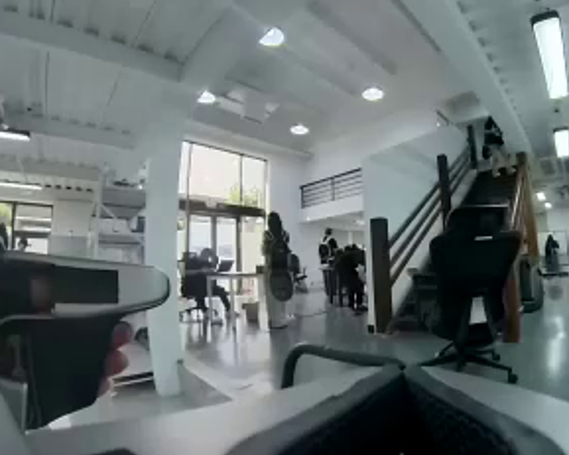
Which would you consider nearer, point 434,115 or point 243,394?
point 243,394

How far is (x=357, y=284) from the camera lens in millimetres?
4390

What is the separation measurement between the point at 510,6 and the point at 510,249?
5.612 feet

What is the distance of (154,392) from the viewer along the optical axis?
2616 mm

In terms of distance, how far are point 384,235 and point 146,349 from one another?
2975 mm

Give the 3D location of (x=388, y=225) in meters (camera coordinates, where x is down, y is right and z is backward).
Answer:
(-0.020, 1.156, -3.248)

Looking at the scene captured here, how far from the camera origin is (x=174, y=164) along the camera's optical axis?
2.82 meters

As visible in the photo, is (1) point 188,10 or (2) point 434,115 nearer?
(1) point 188,10

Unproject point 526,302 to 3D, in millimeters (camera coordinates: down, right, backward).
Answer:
(918, 2681, -2587)

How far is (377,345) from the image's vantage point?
2578 millimetres

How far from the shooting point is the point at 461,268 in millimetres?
1268

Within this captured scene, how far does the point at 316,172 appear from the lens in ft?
23.72

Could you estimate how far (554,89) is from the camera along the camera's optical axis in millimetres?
1600

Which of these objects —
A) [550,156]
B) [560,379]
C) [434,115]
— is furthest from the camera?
[434,115]

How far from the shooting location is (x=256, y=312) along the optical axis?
14.643 feet

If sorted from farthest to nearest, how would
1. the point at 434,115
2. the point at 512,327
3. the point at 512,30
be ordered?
1. the point at 434,115
2. the point at 512,327
3. the point at 512,30

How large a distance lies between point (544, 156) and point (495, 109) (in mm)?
1898

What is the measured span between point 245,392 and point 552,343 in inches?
89.55

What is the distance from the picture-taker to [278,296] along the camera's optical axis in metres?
4.09

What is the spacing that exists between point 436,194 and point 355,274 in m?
1.72

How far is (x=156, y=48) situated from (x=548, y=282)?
227.94 inches

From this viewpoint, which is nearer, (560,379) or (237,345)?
(560,379)

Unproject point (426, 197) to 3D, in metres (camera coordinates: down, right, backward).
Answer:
(-0.407, 1.862, -3.683)
